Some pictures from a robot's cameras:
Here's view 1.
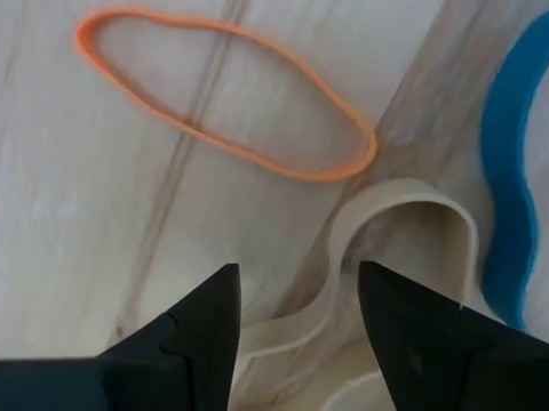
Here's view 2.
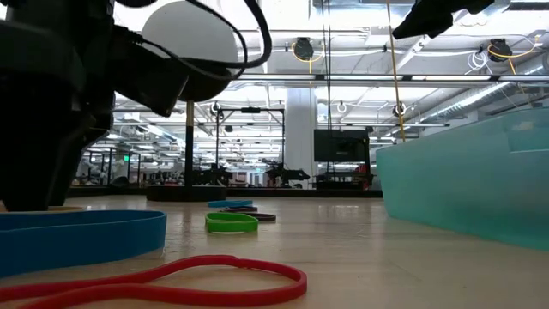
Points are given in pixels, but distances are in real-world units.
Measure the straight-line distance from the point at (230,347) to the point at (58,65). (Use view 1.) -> 86 millimetres
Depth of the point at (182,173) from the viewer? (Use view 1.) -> 106 millimetres
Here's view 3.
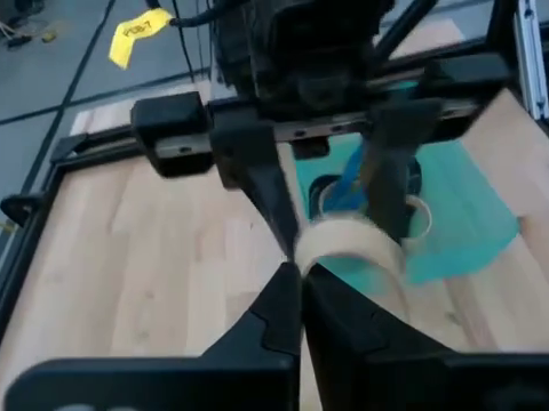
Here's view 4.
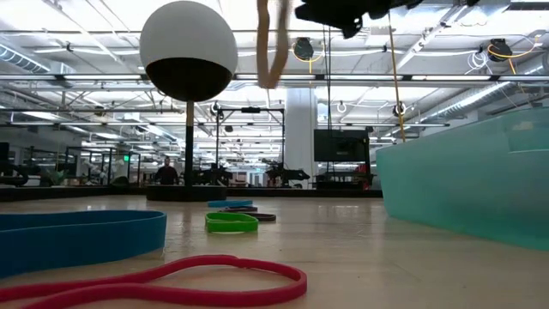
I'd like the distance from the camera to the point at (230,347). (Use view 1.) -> 86 millimetres
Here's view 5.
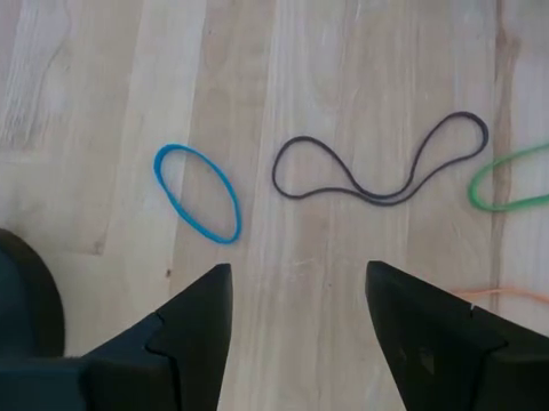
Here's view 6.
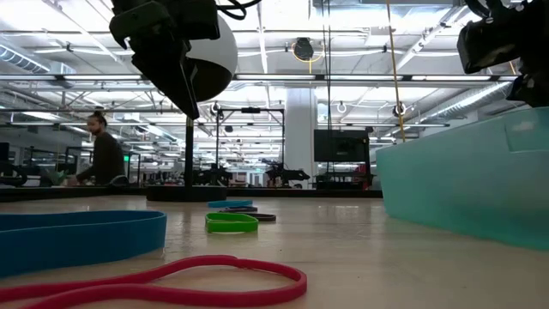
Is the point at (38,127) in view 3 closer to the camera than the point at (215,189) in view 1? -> no
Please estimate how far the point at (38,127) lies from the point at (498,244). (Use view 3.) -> 2789 millimetres
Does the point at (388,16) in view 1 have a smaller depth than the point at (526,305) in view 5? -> yes
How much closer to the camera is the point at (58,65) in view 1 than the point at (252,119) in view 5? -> 140 millimetres
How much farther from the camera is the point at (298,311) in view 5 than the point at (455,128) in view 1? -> 115 millimetres
